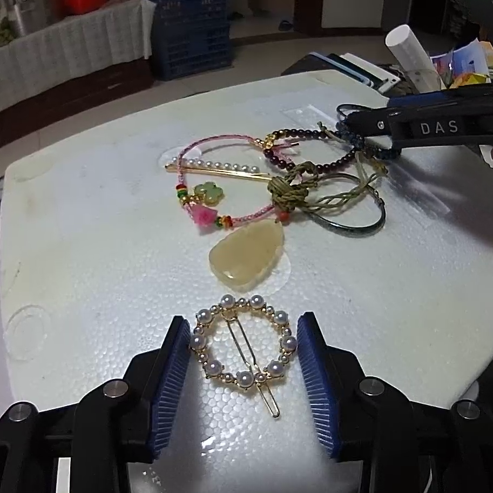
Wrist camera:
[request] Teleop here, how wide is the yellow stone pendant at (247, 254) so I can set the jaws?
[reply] About 1.0 in, judging by the image.
